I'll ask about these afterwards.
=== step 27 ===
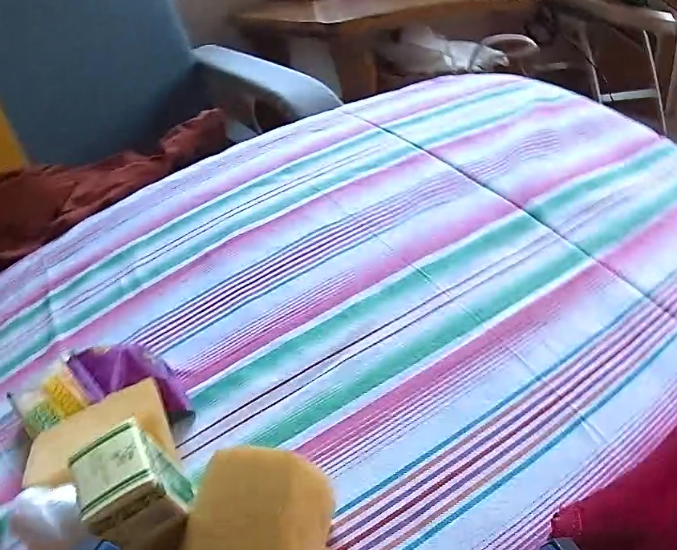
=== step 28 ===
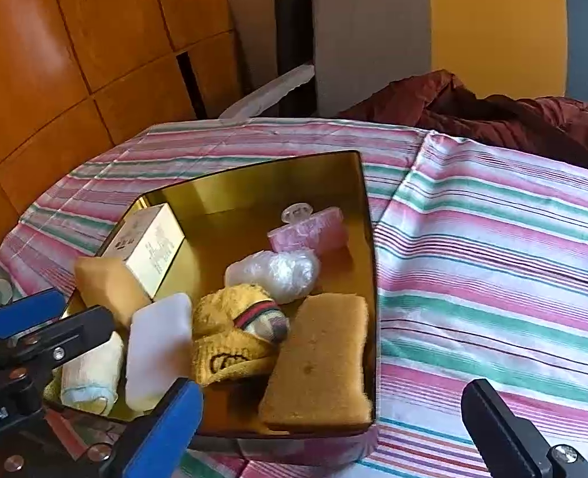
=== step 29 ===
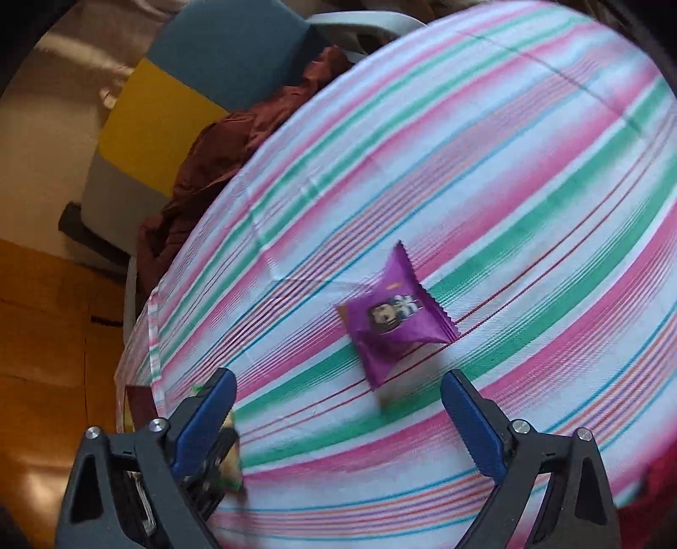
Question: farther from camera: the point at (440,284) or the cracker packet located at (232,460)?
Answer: the cracker packet located at (232,460)

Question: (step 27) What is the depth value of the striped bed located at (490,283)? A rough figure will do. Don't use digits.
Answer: two hundred seventy-nine millimetres

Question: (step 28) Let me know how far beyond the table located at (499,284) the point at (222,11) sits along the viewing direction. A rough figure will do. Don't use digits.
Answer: nine hundred eighty-one millimetres

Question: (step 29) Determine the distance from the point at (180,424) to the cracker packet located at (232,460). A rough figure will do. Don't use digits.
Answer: one hundred eighty-two millimetres

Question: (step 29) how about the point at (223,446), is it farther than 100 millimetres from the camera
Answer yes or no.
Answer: yes

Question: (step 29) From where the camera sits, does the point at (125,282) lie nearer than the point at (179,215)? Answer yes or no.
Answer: no

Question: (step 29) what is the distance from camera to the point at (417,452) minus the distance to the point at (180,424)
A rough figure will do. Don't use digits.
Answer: fifty-five millimetres

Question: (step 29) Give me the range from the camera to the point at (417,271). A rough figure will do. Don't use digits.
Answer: one hundred forty-five millimetres

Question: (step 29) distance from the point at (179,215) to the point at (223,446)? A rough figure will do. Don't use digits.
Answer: four hundred thirty-two millimetres

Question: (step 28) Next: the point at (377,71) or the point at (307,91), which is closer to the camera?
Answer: the point at (377,71)

